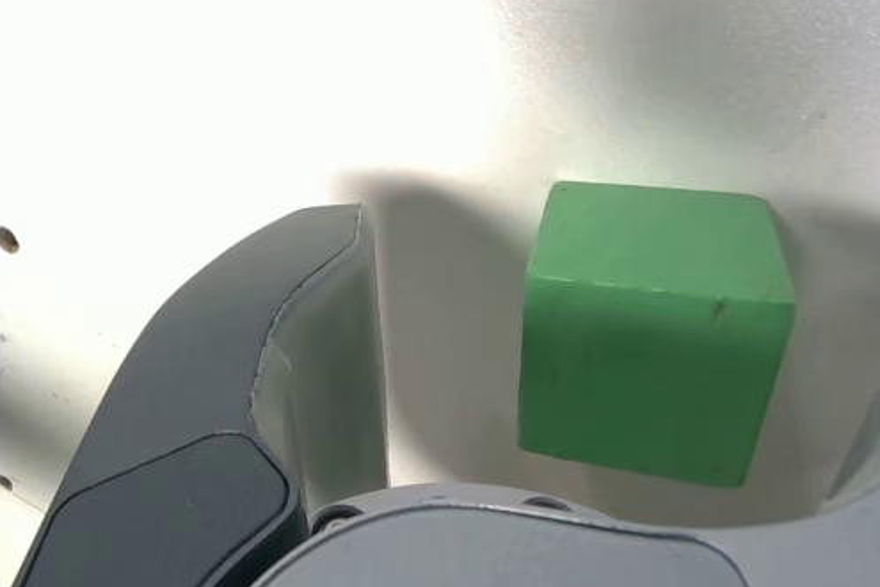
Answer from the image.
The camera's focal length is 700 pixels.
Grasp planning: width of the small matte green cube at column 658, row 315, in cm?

3.9 cm

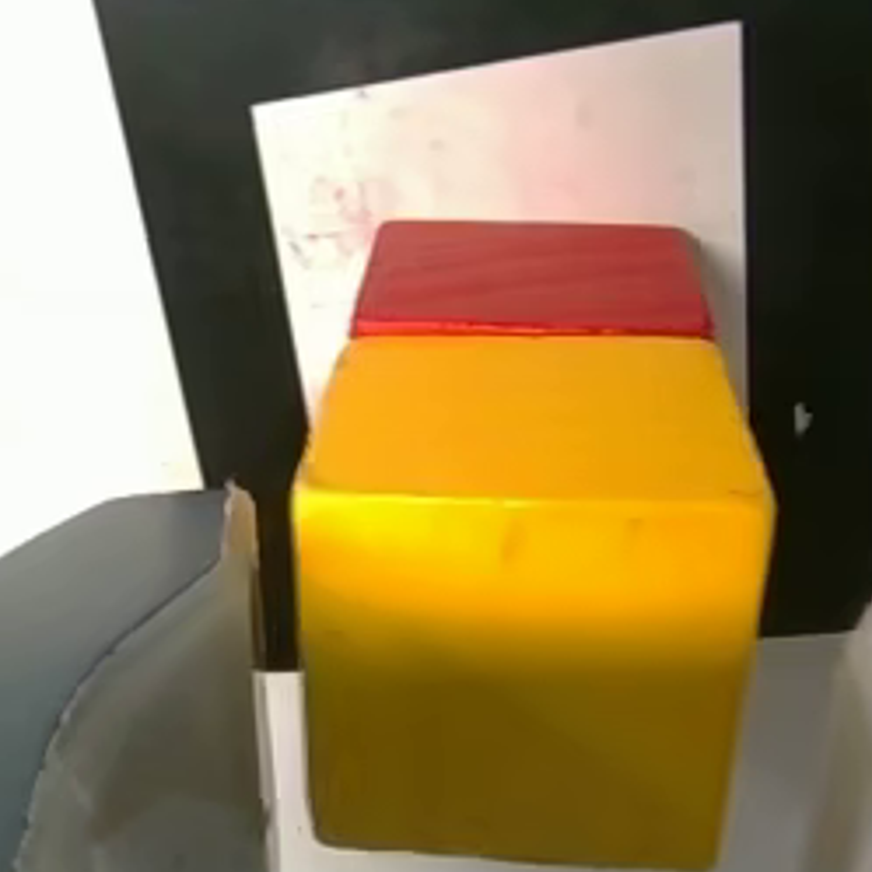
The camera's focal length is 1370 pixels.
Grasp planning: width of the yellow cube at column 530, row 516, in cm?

3.9 cm

